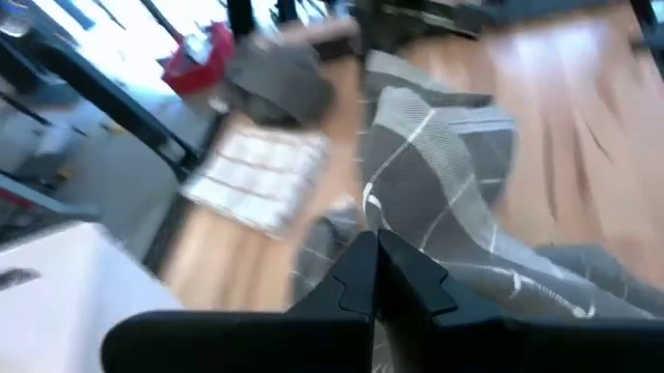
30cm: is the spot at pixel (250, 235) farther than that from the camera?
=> Yes.
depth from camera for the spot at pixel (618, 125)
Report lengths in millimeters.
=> About 425mm.
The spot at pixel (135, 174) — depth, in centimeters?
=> About 244cm.
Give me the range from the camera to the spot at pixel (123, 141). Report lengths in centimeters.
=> About 278cm.
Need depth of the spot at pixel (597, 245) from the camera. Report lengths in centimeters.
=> About 36cm.
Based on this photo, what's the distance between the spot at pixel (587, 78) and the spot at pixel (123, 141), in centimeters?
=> About 315cm.
